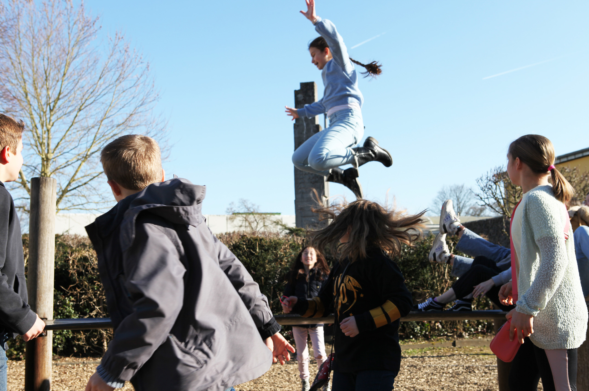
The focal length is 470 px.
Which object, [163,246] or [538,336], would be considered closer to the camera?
[163,246]

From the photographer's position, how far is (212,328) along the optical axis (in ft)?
5.04

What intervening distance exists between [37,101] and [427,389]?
12.0 meters

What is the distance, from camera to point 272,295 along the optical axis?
6742 mm

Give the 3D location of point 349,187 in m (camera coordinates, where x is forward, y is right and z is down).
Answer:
(4.44, 0.52, -0.07)

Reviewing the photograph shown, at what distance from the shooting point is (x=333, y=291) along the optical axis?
2688 millimetres

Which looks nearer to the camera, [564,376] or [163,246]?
[163,246]

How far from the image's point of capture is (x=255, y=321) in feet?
6.15

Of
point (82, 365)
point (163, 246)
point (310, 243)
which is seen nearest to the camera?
point (163, 246)

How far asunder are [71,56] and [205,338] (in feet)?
42.8

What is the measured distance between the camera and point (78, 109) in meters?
12.8

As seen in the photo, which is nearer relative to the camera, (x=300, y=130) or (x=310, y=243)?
(x=310, y=243)

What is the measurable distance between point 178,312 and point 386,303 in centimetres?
115

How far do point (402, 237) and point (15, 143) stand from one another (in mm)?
2001

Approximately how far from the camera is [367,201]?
2670mm

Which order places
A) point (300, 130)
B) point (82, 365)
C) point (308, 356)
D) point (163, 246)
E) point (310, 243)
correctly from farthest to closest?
point (300, 130)
point (82, 365)
point (308, 356)
point (310, 243)
point (163, 246)

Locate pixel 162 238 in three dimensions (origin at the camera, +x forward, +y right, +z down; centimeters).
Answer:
(152, -43, 14)

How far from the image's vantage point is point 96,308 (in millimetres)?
6391

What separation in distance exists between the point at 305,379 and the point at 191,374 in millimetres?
3877

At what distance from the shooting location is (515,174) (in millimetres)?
2480

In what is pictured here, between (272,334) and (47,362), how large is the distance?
174cm

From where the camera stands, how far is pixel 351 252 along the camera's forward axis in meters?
2.51

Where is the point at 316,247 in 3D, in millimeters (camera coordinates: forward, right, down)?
(2705, 124, 303)
